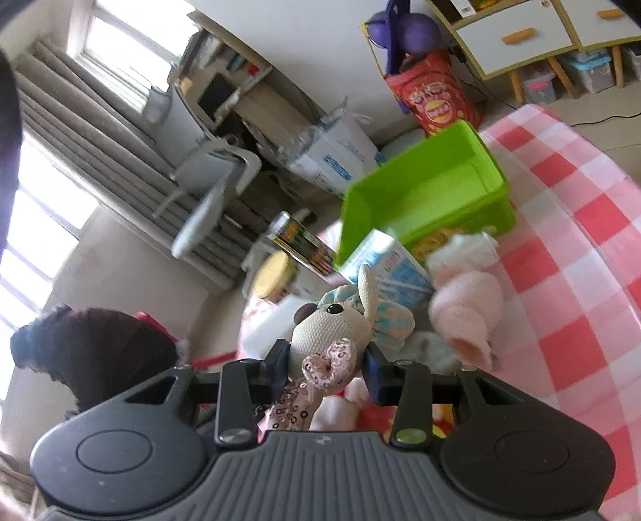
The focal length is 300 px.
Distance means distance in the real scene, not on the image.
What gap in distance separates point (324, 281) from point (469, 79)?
41.17 inches

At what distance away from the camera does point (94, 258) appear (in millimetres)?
1397

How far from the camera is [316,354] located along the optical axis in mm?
115

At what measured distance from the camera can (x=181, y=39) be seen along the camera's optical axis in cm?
116.3

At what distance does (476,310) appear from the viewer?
0.739ft

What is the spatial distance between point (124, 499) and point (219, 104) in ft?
6.42

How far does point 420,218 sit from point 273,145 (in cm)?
106.1

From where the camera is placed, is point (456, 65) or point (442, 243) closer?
point (442, 243)

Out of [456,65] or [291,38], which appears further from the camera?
[291,38]

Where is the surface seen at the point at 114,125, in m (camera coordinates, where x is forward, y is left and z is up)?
(1.322, 1.273, 0.939)

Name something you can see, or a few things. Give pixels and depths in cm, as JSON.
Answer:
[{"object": "blue-white milk carton", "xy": [385, 261], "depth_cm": 29.3}, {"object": "pink plush", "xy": [465, 309], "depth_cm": 22.6}, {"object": "cream plush mouse", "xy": [331, 333], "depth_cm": 12.0}]

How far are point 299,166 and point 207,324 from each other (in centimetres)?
116.9

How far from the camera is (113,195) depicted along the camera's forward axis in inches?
51.79

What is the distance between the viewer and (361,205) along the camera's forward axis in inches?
20.35

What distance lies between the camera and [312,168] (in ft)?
3.87

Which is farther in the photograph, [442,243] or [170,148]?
[170,148]

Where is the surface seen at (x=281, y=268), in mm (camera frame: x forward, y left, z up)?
(450, 62, 16)

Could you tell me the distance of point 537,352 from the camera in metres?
0.21
